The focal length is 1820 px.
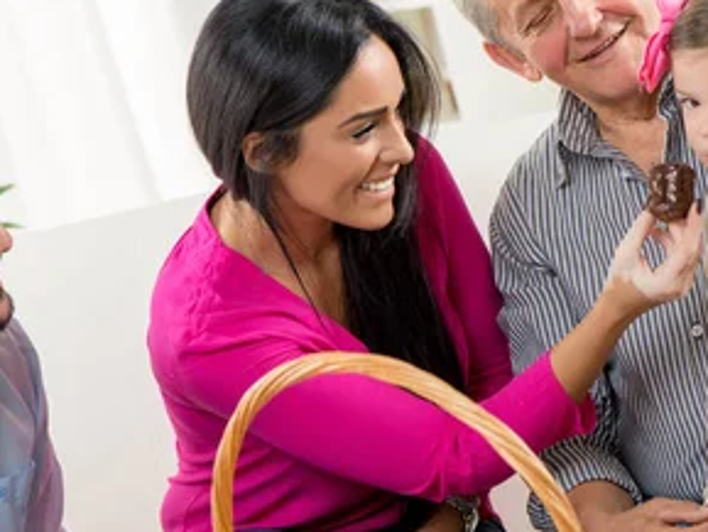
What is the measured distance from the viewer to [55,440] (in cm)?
243

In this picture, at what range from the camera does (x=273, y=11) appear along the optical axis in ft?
6.85

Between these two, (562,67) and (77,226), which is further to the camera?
(77,226)

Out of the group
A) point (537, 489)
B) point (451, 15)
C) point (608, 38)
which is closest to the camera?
point (537, 489)

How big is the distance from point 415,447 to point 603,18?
0.53 metres

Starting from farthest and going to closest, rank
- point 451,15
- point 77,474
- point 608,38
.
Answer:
point 451,15 > point 77,474 > point 608,38

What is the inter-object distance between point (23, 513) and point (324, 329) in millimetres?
437

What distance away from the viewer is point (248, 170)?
2.13m

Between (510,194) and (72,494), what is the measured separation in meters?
0.72

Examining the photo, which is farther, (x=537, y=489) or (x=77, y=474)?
(x=77, y=474)

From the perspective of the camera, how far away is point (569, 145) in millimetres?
2158

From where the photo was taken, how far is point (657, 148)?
2120 mm

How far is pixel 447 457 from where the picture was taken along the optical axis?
2.03 meters

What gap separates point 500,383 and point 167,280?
0.44 m

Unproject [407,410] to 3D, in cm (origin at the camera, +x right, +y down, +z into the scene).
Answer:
(6, 16, 204)

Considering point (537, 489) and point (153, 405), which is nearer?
point (537, 489)

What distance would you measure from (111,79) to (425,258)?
2265mm

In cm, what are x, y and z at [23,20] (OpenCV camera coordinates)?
(-77, -57, 431)

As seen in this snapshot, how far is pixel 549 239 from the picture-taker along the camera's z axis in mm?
2173

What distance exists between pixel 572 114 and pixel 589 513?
0.47 metres

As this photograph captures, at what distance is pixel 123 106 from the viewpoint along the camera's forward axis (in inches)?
173

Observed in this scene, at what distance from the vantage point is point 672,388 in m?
2.10

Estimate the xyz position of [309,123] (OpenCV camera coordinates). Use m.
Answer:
(-0.05, -0.16, 2.08)
